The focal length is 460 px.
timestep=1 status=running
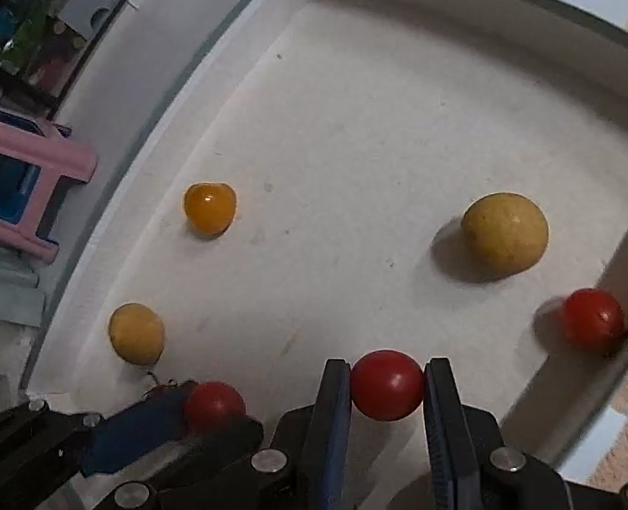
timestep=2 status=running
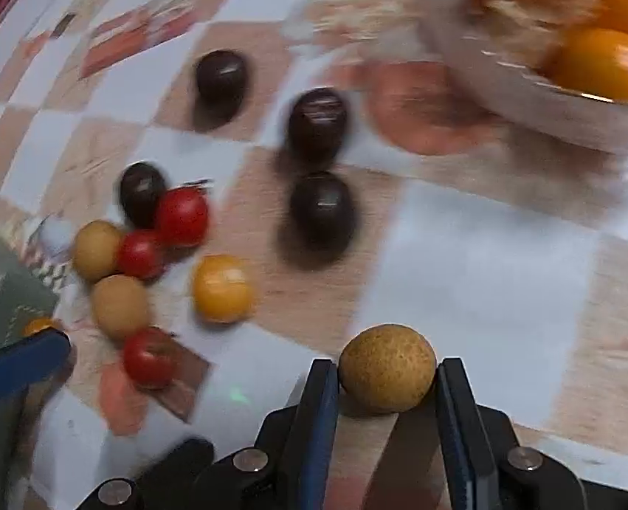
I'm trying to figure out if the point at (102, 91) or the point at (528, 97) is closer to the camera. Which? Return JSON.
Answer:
{"estimate": "point at (528, 97)"}
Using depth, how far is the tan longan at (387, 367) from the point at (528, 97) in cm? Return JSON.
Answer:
{"estimate_cm": 7.8}
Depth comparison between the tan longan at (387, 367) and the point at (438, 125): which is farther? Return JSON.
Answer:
{"estimate": "point at (438, 125)"}
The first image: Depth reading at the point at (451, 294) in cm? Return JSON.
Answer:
{"estimate_cm": 14.9}
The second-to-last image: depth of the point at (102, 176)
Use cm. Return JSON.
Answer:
{"estimate_cm": 124.5}
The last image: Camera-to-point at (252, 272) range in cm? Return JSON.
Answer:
{"estimate_cm": 16.0}
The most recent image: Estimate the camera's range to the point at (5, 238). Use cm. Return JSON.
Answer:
{"estimate_cm": 23.5}
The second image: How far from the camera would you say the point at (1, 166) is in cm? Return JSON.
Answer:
{"estimate_cm": 26.4}
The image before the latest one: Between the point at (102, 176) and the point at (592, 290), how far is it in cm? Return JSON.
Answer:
{"estimate_cm": 136.2}
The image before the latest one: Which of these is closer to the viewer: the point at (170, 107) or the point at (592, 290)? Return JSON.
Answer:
{"estimate": "point at (592, 290)"}
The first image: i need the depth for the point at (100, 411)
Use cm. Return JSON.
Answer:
{"estimate_cm": 22.6}
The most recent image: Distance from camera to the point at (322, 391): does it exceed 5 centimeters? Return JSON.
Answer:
{"estimate": true}
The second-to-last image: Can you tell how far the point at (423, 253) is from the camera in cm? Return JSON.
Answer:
{"estimate_cm": 15.7}
